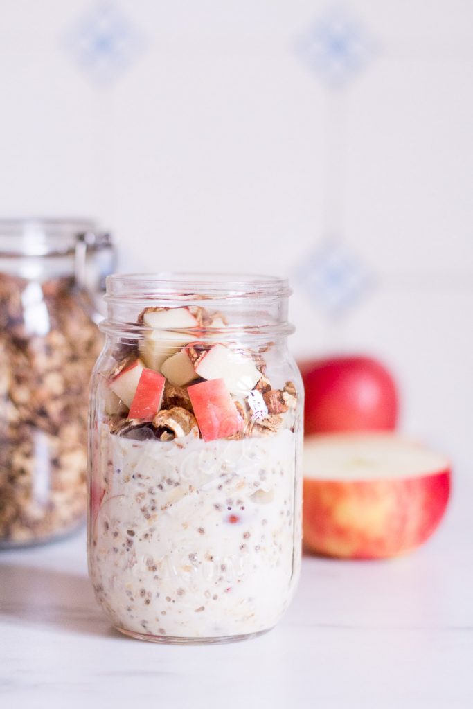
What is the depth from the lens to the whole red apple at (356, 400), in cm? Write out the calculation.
Edges: (304, 393), (398, 394)
Real span across the line of sight ≈ 5.0 cm
Span in pixels = √((398 − 304)² + (394 − 393)²) = 94 px
Focal length ≈ 1580 px
Depth = focal length × real span ÷ span in pixels = 1580 × 5.0 ÷ 94 = 84.0 cm
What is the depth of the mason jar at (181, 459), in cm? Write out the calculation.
Edges: (195, 273), (195, 642)
Real span across the line of sight ≈ 13.9 cm
Span in pixels = 642 − 273 = 369 px
Depth = focal length × real span ÷ span in pixels = 1580 × 13.9 ÷ 369 = 59.5 cm
